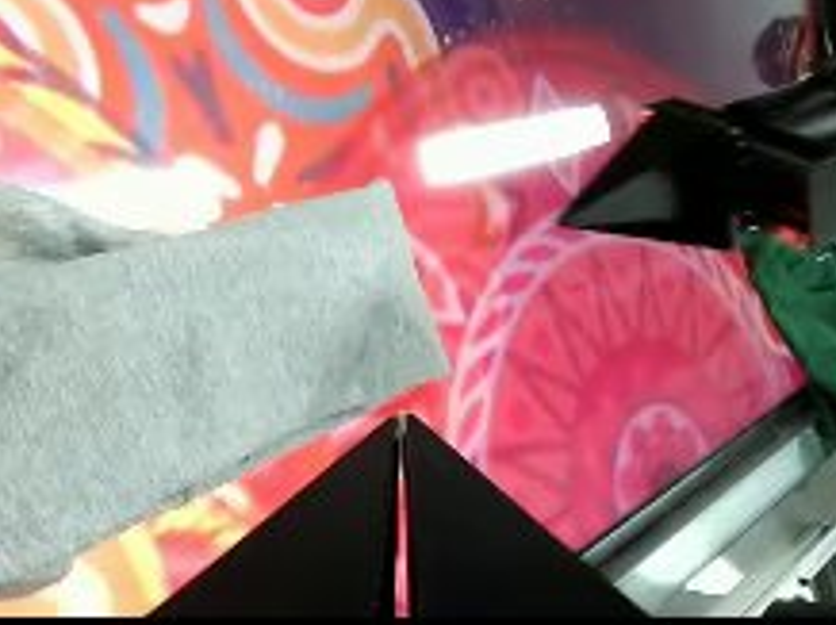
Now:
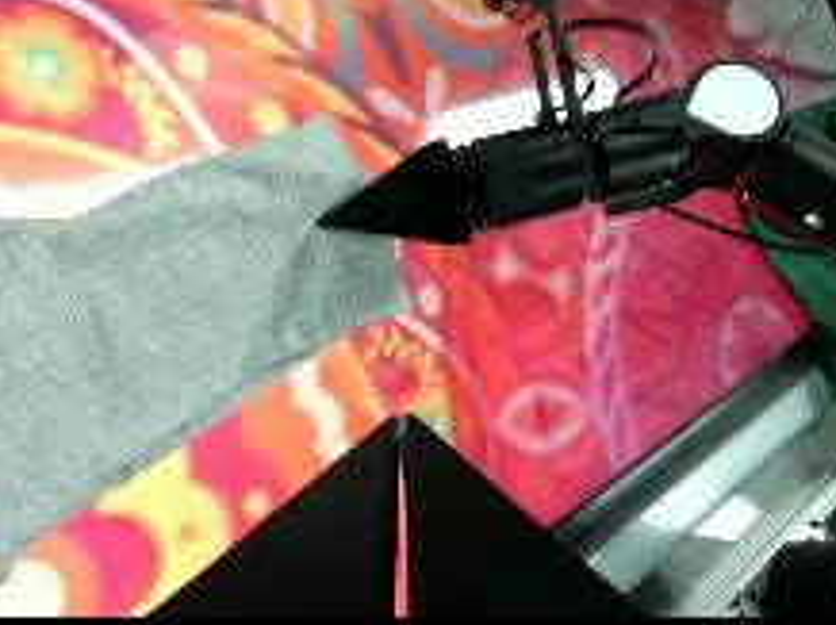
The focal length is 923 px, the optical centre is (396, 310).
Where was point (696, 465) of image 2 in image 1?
[691, 516]
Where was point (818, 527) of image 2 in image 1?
[807, 585]
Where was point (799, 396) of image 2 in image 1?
[792, 453]
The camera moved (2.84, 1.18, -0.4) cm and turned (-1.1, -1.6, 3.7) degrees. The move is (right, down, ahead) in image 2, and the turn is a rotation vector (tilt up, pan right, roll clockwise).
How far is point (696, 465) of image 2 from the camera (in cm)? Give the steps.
Same point in image 1: (691, 516)
Lens distortion: small
Without the rotation = (691, 516) rotated by (1.1, 1.6, -3.7) degrees = (731, 479)
Disparity in x = 731 - 696 = 35 px
Pixels from centre = 731 - 396 = 335 px
Depth = (focal length * move right - pixels from centre * move ahead) / disparity = (923 * 2.84 - 335 * (-0.4)) / 35 = (2621.32 - (-134)) / 35 = 2755.32 / 35 = 78.7 cm
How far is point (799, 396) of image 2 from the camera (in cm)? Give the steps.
Same point in image 1: (792, 453)
Lens distortion: small
Without the rotation = (792, 453) rotated by (1.1, 1.6, -3.7) degrees = (830, 410)
Disparity in x = 830 - 799 = 31 px
Pixels from centre = 830 - 396 = 434 px
Depth = (focal length * move right - pixels from centre * move ahead) / disparity = (923 * 2.84 - 434 * (-0.4)) / 31 = (2621.32 - (-173.6)) / 31 = 2794.92 / 31 = 90.2 cm
